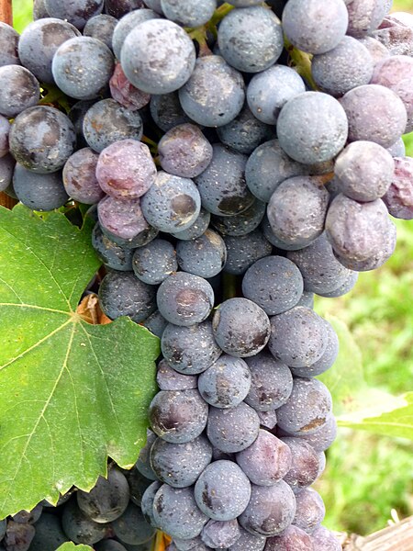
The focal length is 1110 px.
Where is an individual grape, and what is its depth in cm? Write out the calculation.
Position in the image: (158, 56)
Edge pixels: (138, 25), (178, 88)
Apparent size = √((178 − 138)² + (88 − 25)²) = 75 px
Real size ≈ 1.5 cm
Depth = focal length × real size / apparent size = 1110 × 1.5 / 75 = 22.2 cm
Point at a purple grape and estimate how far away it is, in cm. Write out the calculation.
Position in the image: (374, 114)
Edge pixels: (345, 94), (402, 133)
Apparent size = √((402 − 345)² + (133 − 94)²) = 69 px
Real size ≈ 1.5 cm
Depth = focal length × real size / apparent size = 1110 × 1.5 / 69 = 24.1 cm
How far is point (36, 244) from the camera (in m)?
0.288
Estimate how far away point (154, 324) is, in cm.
27.8
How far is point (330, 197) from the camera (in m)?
0.238
